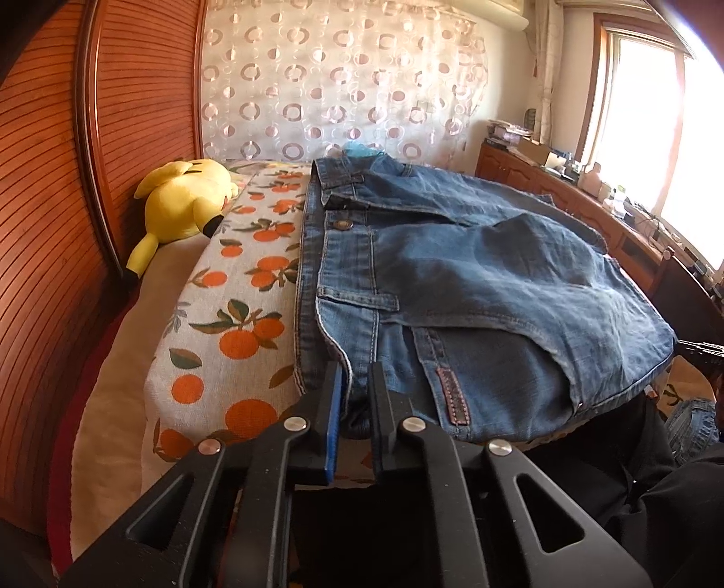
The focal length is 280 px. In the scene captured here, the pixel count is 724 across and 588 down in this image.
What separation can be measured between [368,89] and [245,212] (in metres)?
1.95

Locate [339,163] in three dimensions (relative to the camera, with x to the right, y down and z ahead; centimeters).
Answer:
(-2.5, -21.0, 38.0)

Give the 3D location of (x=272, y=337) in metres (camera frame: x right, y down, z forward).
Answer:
(-0.052, 0.020, 0.168)

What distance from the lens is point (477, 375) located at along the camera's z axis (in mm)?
134

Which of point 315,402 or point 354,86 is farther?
point 354,86

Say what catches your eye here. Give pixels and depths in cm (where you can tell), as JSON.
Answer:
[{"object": "yellow plush toy", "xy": [181, 203], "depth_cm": 52.6}, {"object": "jeans", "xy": [475, 280], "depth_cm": 18.4}, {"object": "bright window", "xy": [656, 112]}, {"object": "slatted wooden panel", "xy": [45, 225]}, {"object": "circle-patterned curtain", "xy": [340, 90], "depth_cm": 156.0}, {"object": "cluttered wooden cabinet", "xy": [543, 180], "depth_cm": 139.1}]

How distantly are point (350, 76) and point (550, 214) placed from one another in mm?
1859

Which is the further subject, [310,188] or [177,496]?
[310,188]

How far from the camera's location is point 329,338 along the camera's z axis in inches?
5.55

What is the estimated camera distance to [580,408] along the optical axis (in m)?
0.11

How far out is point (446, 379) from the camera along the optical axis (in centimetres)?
13.3

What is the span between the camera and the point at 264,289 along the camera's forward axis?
0.20 meters

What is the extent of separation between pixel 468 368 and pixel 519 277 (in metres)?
0.13

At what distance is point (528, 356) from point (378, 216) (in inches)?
7.68

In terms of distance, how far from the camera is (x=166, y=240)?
1.857 feet

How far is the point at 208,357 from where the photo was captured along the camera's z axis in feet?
0.49

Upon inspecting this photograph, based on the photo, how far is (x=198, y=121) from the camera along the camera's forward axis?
2.832ft

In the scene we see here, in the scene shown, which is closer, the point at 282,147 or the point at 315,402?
the point at 315,402
